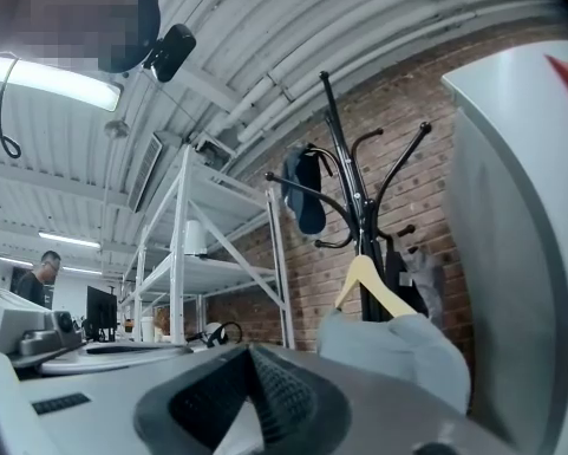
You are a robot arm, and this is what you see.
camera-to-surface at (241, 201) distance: 101.9 cm
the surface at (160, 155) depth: 133.1 cm
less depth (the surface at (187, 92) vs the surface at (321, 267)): the surface at (321, 267)
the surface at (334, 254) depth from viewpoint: 89.9 cm
